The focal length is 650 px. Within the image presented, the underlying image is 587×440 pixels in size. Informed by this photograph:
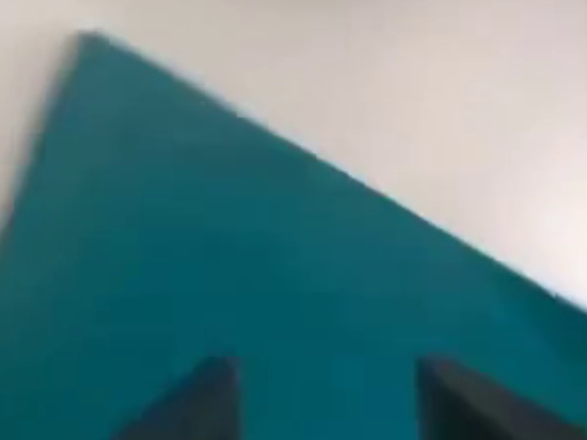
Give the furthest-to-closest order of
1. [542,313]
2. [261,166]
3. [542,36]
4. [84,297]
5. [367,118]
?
[542,36]
[542,313]
[367,118]
[261,166]
[84,297]

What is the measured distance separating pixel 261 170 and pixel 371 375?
0.075 m

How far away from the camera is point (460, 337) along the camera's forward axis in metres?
0.227

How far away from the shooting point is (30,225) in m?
0.162

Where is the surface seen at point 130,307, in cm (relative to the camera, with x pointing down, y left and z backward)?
(2.4, 4.4, -17.0)

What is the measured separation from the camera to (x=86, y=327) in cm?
16.4

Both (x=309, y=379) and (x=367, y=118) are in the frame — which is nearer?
(x=309, y=379)

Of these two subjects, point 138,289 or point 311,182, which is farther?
point 311,182

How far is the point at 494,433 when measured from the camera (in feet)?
0.237

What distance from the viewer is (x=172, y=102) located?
185mm

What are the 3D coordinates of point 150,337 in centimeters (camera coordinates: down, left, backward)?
(3.2, 3.9, -17.2)

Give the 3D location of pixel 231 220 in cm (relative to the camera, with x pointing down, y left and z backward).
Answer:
(0.0, 1.8, -18.8)

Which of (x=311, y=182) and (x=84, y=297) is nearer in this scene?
(x=84, y=297)

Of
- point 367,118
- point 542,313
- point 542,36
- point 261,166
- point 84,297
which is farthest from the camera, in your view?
point 542,36

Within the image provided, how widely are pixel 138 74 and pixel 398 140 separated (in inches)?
3.77

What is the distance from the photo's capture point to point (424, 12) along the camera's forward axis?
0.799 feet

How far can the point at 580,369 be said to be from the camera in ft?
0.843

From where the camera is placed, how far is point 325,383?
199 mm

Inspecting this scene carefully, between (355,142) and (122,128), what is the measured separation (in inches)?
3.21

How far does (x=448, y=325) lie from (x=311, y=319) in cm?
5.6

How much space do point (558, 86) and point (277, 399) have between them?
181 millimetres

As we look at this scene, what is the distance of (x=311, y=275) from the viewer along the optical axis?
200 millimetres

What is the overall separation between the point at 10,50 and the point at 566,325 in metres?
0.217
